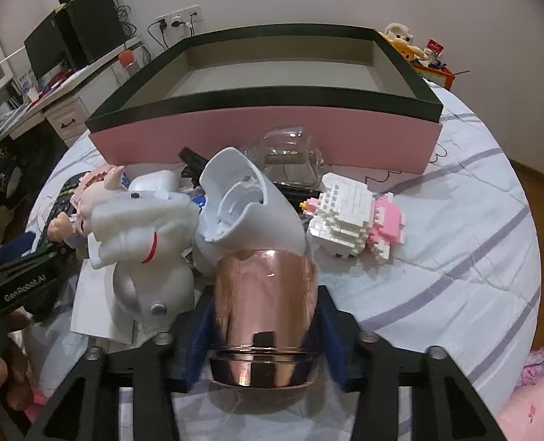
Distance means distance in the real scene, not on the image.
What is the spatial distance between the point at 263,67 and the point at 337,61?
10.1cm

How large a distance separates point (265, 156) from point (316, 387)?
0.13m

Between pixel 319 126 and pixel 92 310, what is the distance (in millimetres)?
174

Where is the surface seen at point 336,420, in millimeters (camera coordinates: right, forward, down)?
(30, 80, 89)

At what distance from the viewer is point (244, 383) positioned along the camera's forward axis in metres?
0.07

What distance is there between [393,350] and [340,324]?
2.4 centimetres

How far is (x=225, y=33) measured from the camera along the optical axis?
27.3 cm

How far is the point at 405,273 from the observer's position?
0.12m

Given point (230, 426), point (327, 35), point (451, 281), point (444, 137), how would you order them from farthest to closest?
point (327, 35) → point (444, 137) → point (451, 281) → point (230, 426)

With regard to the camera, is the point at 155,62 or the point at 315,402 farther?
the point at 155,62

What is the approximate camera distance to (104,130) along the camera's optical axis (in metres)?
0.16

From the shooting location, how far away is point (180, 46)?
27.5cm

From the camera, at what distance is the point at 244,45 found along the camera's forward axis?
28.5 centimetres

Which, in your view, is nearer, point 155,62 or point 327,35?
point 155,62

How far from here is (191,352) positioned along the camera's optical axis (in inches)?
2.73

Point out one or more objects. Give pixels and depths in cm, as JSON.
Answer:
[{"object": "striped white quilt", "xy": [447, 289], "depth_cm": 10.7}]

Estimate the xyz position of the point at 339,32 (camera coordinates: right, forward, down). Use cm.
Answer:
(9.4, 25.0, -25.7)

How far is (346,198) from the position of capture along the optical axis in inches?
4.65
